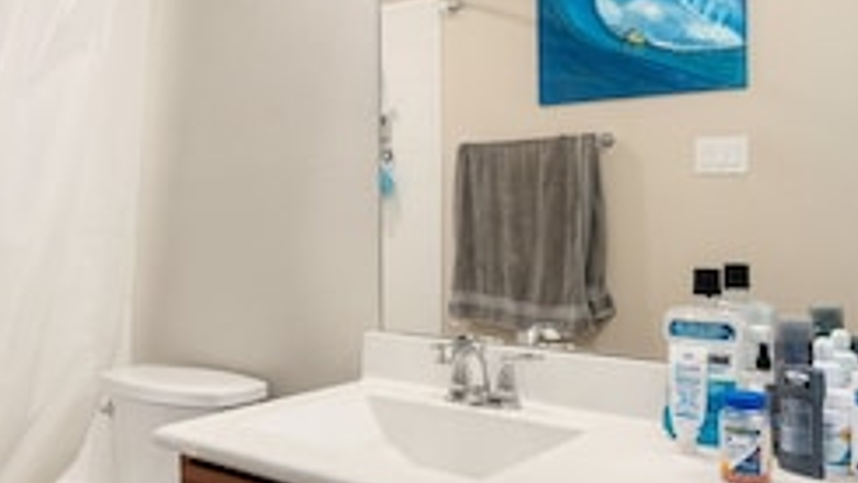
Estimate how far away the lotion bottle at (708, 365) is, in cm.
131.4
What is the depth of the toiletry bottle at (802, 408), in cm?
114.4
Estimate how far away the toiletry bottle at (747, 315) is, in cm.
134.9
